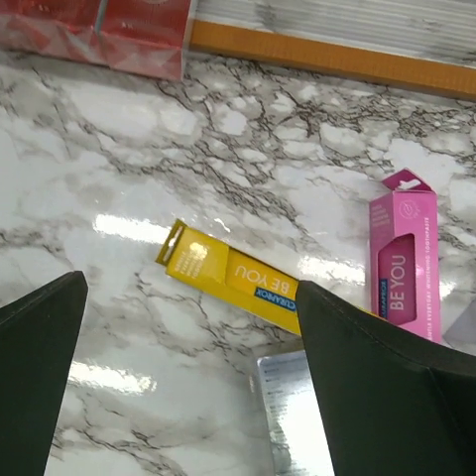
Query: With the gripper at the image centre, which of its sides is more likely to bump the red toothpaste carton seen at [144, 32], right or left?
(A) right
(B) left
Result: B
Query: Would you need to subtract from the red toothpaste carton seen at [144, 32]'s x-coordinate to reach the centre's x?
(A) no
(B) yes
Result: A
Query: If you ran np.flipud on the photo, which side would the pink carton seen at [404, 222] appear on, right or left?
(A) left
(B) right
Result: B
Query: Imagine arms parked at each side of the frame. Which arm, right or left, would need to stretch less to reach the pink carton seen at [404, 222]?
(A) left
(B) right
Result: B
